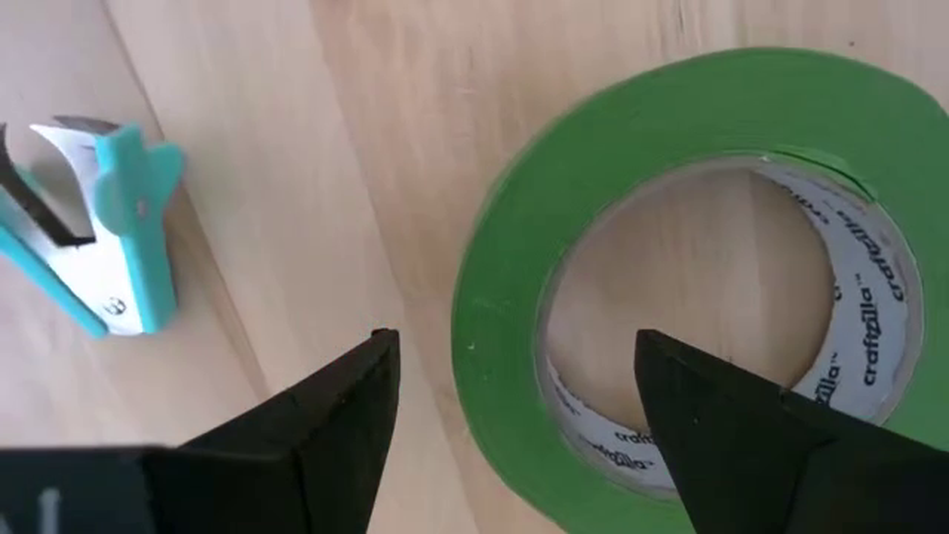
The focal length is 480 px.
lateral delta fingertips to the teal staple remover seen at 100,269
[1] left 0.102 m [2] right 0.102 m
1
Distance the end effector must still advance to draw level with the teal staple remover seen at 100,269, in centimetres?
1.2 cm
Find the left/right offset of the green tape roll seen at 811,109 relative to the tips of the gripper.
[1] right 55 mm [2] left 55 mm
1
